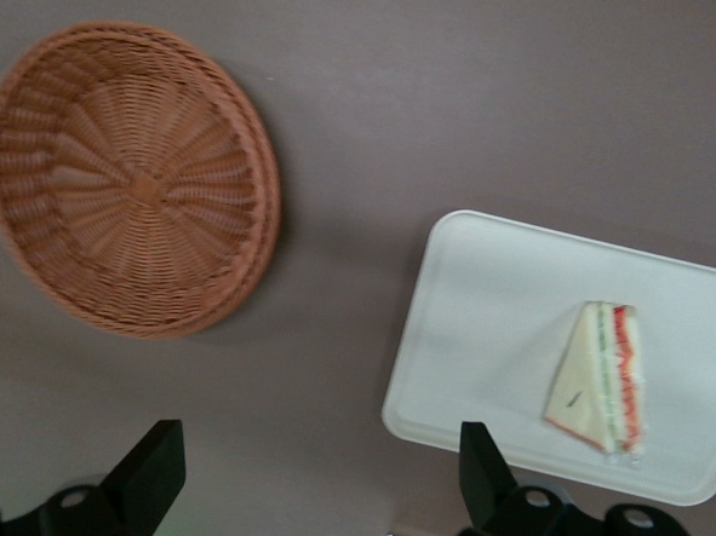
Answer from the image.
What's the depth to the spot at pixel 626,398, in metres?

about 0.416 m

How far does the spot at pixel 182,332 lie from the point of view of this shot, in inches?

about 18.5 in

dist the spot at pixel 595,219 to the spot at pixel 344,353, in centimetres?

about 29.3 cm

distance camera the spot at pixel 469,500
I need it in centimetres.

about 13.3 cm

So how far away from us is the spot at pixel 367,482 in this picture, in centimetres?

about 56.0 cm

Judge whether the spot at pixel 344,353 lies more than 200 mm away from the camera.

yep

